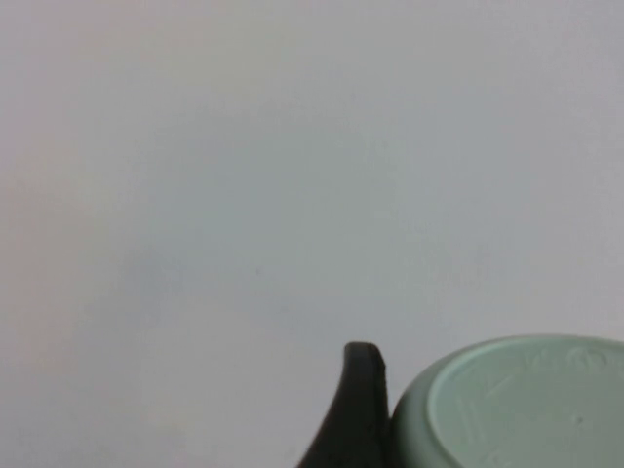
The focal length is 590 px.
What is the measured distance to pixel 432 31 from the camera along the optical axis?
52.7cm

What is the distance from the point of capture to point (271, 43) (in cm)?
53.1

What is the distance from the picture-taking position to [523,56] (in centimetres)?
53.0

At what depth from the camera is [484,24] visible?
0.53 meters

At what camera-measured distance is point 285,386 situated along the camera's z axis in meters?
0.61

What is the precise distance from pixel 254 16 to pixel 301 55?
0.05m

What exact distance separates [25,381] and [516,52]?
57.7 cm

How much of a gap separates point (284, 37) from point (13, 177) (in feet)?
0.94

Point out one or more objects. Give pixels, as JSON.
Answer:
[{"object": "cup", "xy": [517, 405]}]

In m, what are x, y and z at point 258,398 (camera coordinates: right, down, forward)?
(-0.058, 0.165, 0.619)

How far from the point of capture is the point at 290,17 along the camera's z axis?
526 millimetres

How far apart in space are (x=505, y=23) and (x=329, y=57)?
157mm

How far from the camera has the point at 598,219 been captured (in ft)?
1.86

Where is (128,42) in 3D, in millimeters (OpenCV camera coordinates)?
(-166, -176, 533)

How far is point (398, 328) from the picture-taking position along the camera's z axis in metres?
0.59
